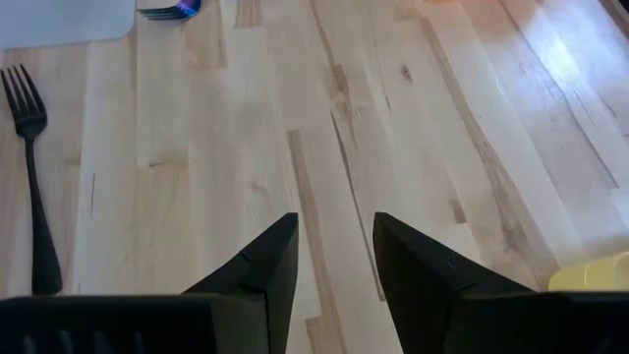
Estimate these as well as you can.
Q: Which of the two, the point at (x=128, y=170) or the point at (x=473, y=91), is further from the camera? Tell me briefly.
A: The farther one is the point at (x=473, y=91).
Q: Checking: how far is the point at (x=143, y=282) from my camera right now? Tell me briefly.
A: Around 23.7 cm.
Q: How far back from the lens is the point at (x=602, y=281)? Tell me briefly.
A: It's roughly 24.0 cm from the lens.
Q: Tell me how far it is between the point at (x=427, y=283) and the point at (x=602, y=281). Tell me briefly.
A: Looks like 26.4 cm.
Q: What's the camera depth reading for the point at (x=553, y=254)? Tell me briefly.
A: Estimated at 25.4 cm.
Q: Not the pixel distance, the real one: how far is the point at (x=128, y=170) from the point at (x=143, y=282)? Tell me briefly.
A: They're about 9.5 cm apart.
